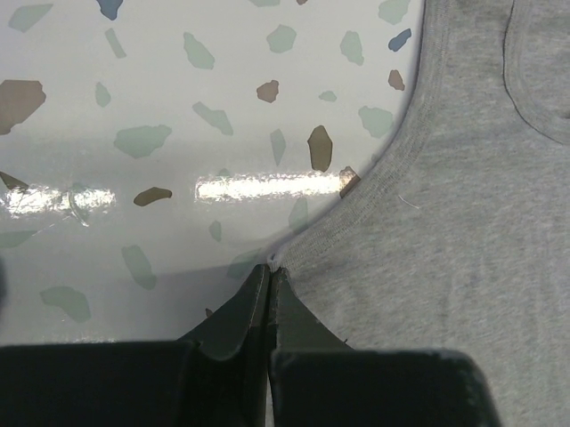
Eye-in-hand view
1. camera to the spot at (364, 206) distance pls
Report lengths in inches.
6.6 inches
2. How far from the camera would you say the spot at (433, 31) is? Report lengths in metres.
0.175 metres
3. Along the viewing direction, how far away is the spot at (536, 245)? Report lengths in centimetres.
20.4 centimetres
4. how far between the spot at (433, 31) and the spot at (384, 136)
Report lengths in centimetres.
6.1 centimetres
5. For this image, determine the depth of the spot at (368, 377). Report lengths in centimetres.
3.1 centimetres
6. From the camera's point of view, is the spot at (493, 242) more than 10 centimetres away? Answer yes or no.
yes
